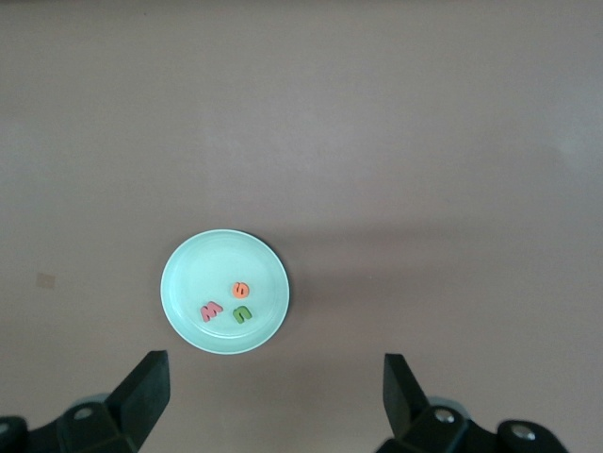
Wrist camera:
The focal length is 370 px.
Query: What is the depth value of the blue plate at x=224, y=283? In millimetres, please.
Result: 580
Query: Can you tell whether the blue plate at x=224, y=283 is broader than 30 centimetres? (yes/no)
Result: no
